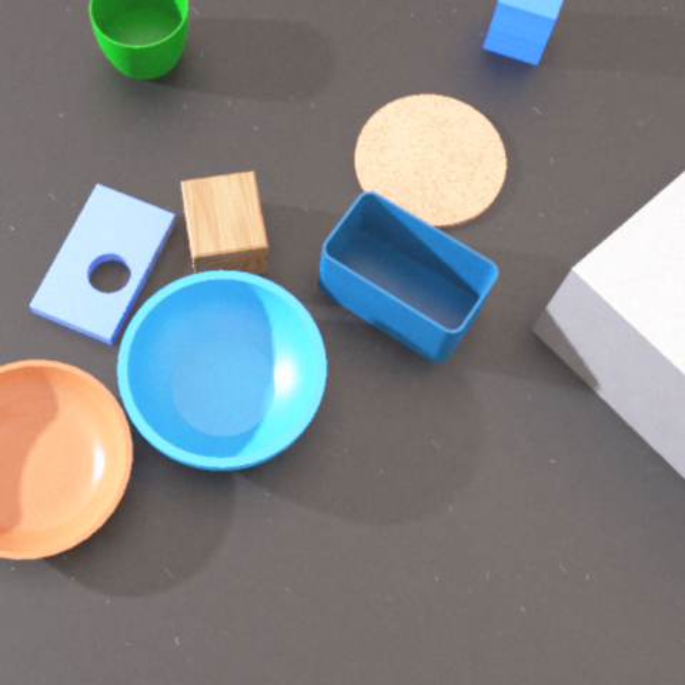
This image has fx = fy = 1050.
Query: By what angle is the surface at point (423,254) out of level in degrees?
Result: About 90 degrees
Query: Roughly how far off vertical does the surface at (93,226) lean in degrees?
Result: About 90 degrees
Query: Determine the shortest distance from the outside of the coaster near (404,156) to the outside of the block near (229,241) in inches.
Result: About 2.4 inches
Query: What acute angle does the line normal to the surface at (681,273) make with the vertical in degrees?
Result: About 0 degrees
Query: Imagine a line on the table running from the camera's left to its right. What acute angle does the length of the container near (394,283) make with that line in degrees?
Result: About 33 degrees
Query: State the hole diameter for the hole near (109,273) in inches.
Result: About 0.9 inches
